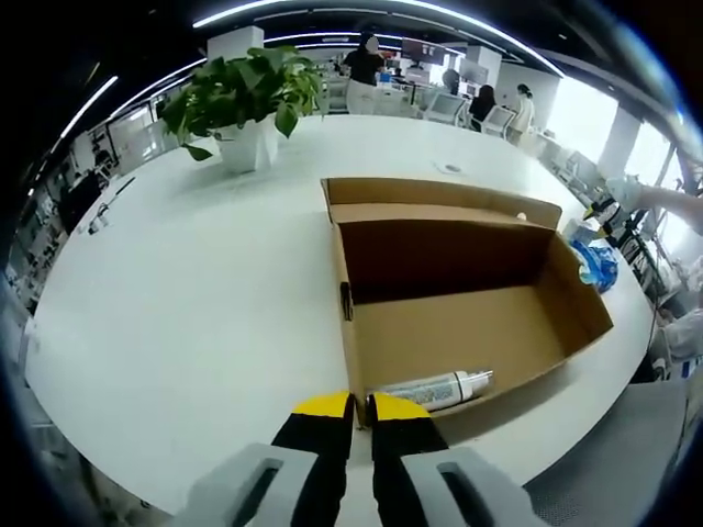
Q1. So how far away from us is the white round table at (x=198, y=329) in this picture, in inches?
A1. 8 inches from the camera.

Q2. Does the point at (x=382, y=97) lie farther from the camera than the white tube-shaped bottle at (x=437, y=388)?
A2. Yes.

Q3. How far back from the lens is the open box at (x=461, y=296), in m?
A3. The camera is 0.26 metres from the open box at (x=461, y=296).

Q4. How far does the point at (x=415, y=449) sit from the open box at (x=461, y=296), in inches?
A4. I'd say 9 inches.

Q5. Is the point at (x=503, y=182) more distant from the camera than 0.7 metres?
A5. No.

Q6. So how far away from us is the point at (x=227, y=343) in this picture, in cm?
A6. 21 centimetres or so.

